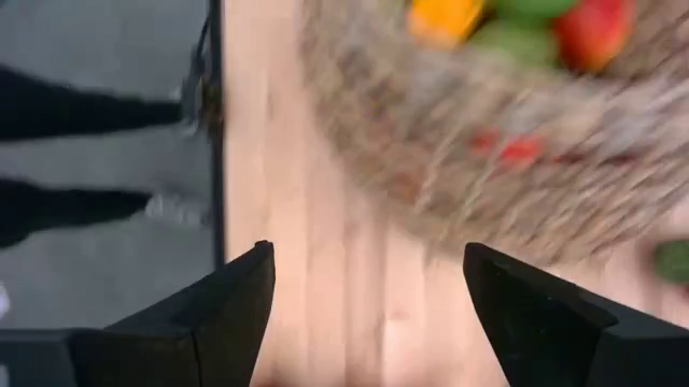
Operator: Of the right or left border of the picture, which does the green apple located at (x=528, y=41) sit away from?
Robot: Left.
Operator: To slide the red fruit located at (x=594, y=27) away from the yellow pepper located at (x=441, y=19), which way do I push it, left or right, from the camera's view?
Robot: Right.
Operator: Assuming grippers parked at each side edge of the image and the closer one picks things up, will the right gripper pick up the red fruit located at (x=594, y=27)?
Robot: Yes.
Operator: Assuming x increases rightward, does the green apple have a smaller x-coordinate than the image's centre pixel?
Robot: No.
